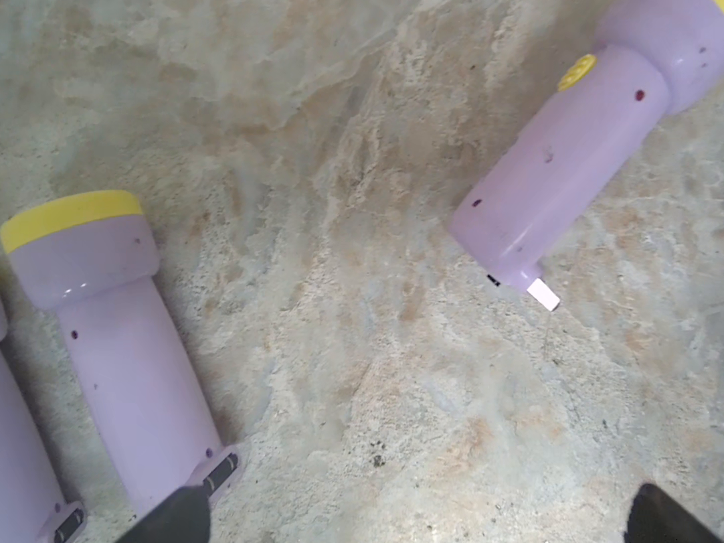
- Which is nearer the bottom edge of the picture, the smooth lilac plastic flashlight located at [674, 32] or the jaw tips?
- The jaw tips are nearer the bottom of the picture than the smooth lilac plastic flashlight located at [674, 32].
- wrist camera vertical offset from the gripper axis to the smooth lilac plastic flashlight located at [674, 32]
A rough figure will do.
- 80 mm up.
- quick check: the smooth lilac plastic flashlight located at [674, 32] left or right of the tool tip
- Confirmed: right.
